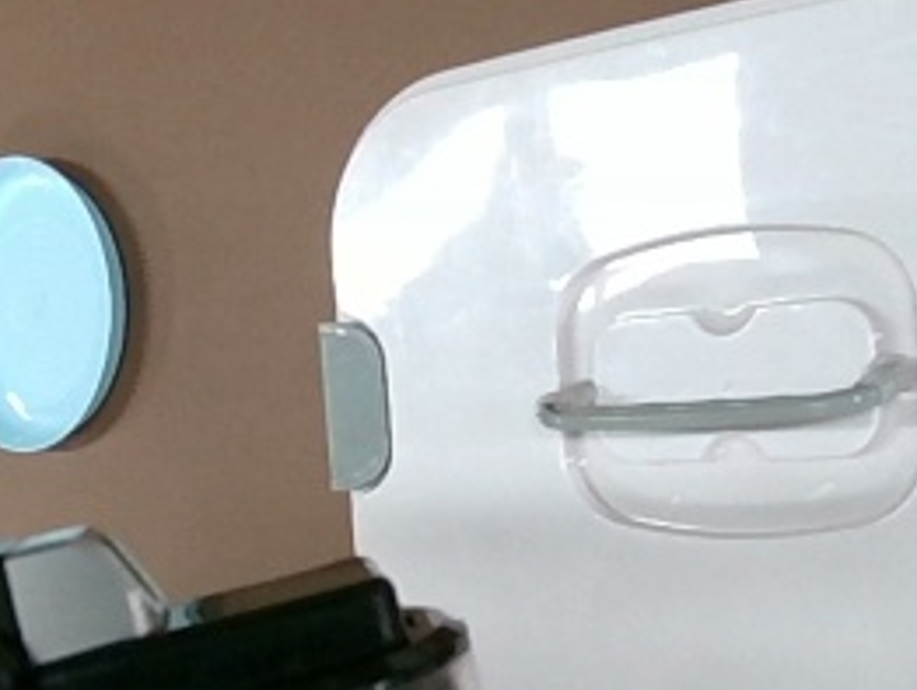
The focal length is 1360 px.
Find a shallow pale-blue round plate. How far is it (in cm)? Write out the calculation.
Location: (29, 267)
Opposite edges: (28, 159), (28, 450)
Size in pixels = 450 − 159 = 291 px
Actual size ≈ 18.2 cm
Depth = focal length × actual size / size in pixels = 1360 × 18.2 / 291 = 85.1 cm
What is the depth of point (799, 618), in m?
0.426
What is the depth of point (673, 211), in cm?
43.9
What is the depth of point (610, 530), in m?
0.460
